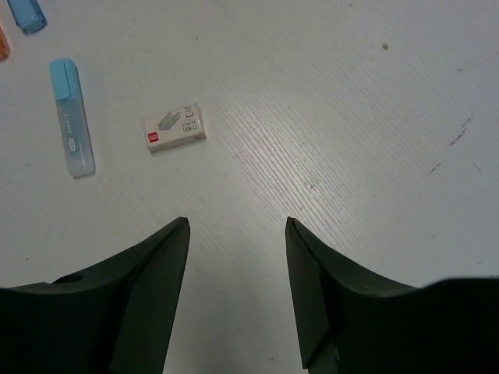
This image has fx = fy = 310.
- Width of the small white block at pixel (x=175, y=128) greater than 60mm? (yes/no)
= no
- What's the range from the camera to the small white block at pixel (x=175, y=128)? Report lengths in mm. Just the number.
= 279
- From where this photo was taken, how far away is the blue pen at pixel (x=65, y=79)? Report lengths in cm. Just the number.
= 29.2
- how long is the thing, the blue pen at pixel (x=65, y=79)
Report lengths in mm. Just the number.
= 116
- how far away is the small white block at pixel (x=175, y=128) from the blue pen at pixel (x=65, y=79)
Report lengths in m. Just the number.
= 0.122
